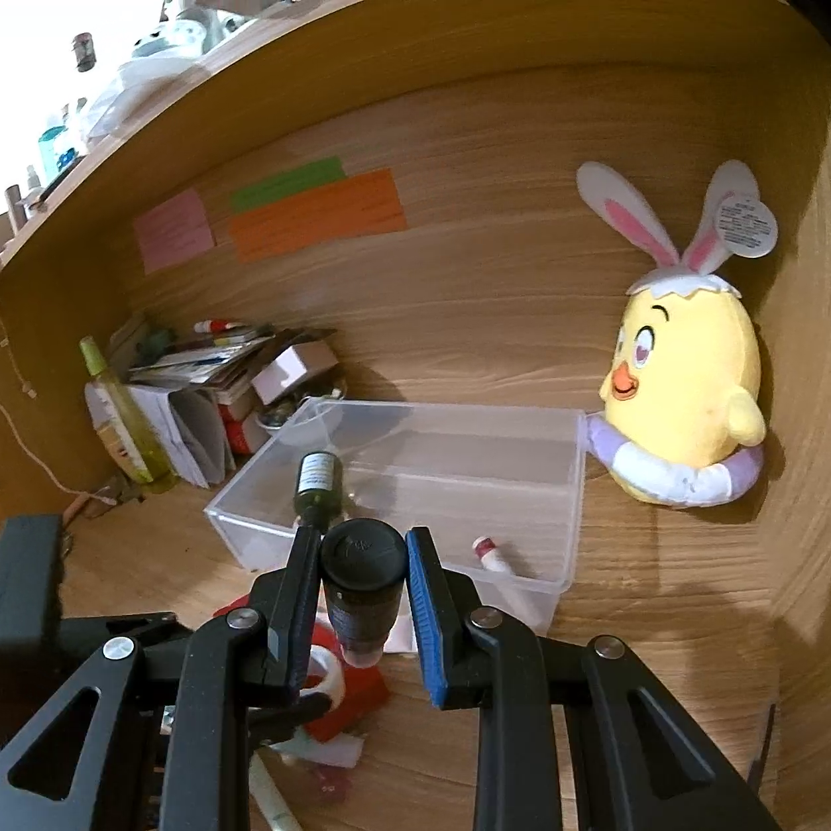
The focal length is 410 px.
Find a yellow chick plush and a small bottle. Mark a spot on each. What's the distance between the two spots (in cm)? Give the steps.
Yellow chick plush: at (680, 429), depth: about 20.4 cm
Small bottle: at (319, 482), depth: about 33.9 cm
Difference across the image: about 24.4 cm
Depth difference = 33.9 - 20.4 = 13.5 cm
Distance = sqrt(difference across the image^2 + depth difference^2) = sqrt(24.4^2 + 13.5^2) = 27.9 cm
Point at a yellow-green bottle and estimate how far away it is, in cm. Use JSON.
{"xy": [142, 458], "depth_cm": 46.1}
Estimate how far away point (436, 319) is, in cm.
40.4
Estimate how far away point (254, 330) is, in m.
0.473
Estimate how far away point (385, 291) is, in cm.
40.8
